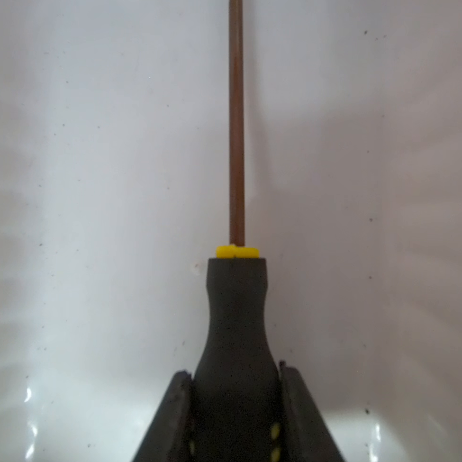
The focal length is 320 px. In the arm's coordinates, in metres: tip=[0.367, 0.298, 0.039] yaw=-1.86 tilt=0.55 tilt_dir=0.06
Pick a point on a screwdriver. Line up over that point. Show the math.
Screwdriver: pixel (235, 443)
Spot straight below the gripper: (231, 396)
Gap right in the picture ≈ 0.004 m
Gap up in the picture ≈ -0.001 m
Picture right, in the arm's axes = (cos(yaw), sin(yaw)) = (cos(-1.86), sin(-1.86)) = (-0.285, -0.958)
Picture up, in the arm's axes = (-sin(yaw), cos(yaw)) = (0.958, -0.285)
Move = gap right × picture right + gap up × picture up = 0.004 × (-0.285, -0.958) + (-0.001) × (0.958, -0.285) = (-0.002, -0.004) m
Goal = tip + move = (0.367, 0.298) + (-0.002, -0.004) = (0.365, 0.294) m
Length of the move = √((-0.002)² + (-0.004)²) = 0.004 m
Already lined up (within 0.02 m)? 0.004 < 0.02, so yes
